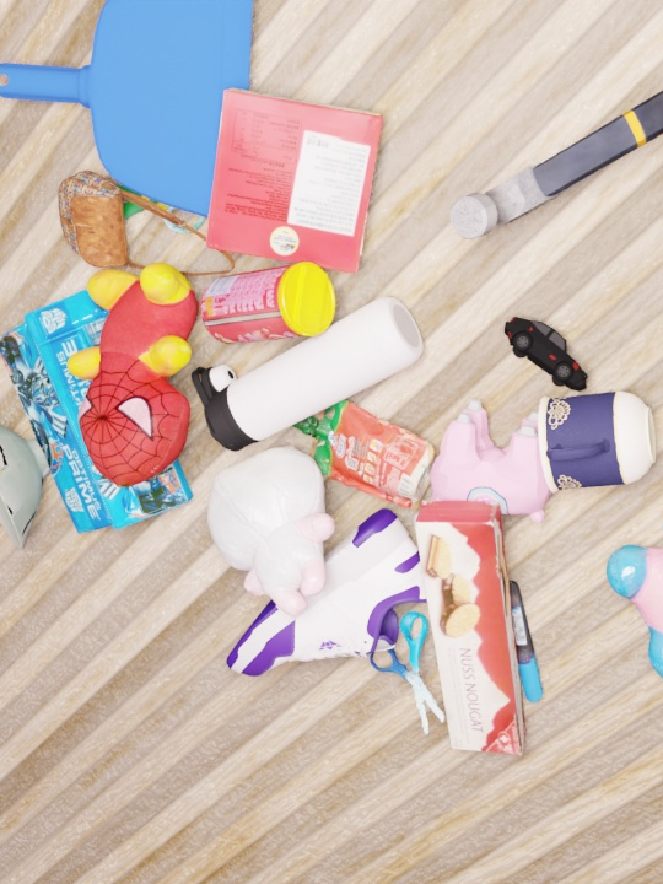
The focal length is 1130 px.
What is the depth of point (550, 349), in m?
0.984
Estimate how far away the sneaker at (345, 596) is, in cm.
112.9
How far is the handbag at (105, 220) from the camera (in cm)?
109.8
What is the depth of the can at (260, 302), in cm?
105.4
